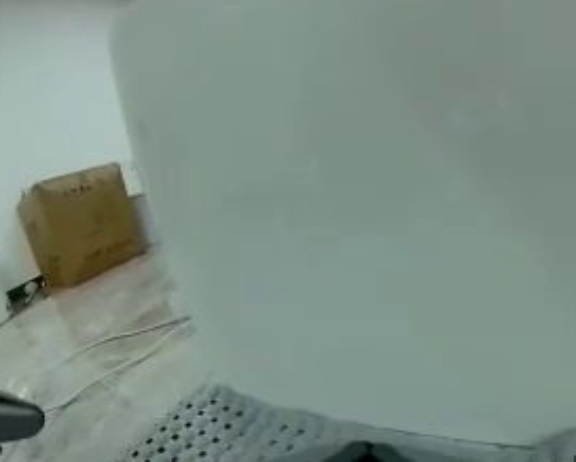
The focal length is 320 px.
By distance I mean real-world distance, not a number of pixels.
[INFO] point [392, 255] distance from point [100, 223]: 222.0cm
[INFO] farther from lens, point [257, 26] or point [187, 299]: Point [187, 299]
[INFO] depth reading for point [392, 255]: 27.2cm
[INFO] point [331, 45] observed depth: 25.1cm
[INFO] point [348, 83] depth estimate: 25.3cm
[INFO] lens-to-point [250, 85] distance: 30.8cm
[INFO] distance from camera to point [100, 223]: 206.3cm
